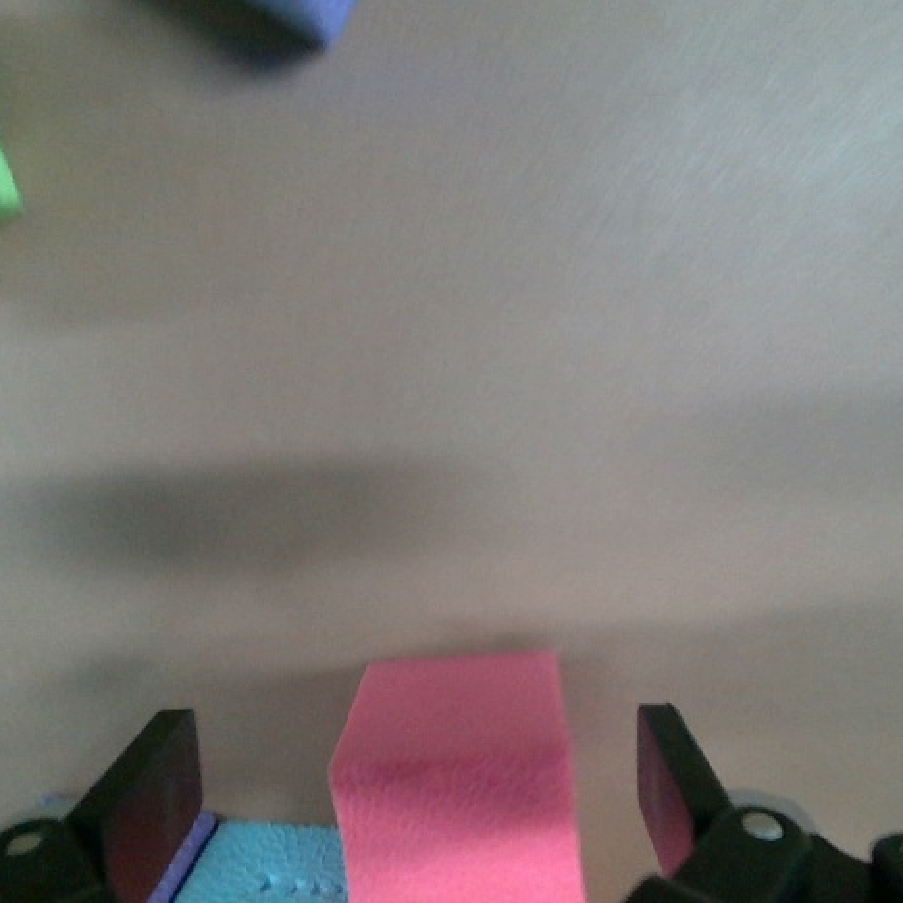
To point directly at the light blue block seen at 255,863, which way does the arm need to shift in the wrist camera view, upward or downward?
down
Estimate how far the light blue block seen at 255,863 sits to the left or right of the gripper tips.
left 5.5 centimetres
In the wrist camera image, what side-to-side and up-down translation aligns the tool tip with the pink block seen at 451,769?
right 0.6 centimetres, down 1.9 centimetres
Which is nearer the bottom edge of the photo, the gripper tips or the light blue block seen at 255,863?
the light blue block seen at 255,863
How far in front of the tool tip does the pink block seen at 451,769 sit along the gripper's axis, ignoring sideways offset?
approximately 1.0 centimetres
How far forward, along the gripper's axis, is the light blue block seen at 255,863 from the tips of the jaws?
approximately 5.7 centimetres
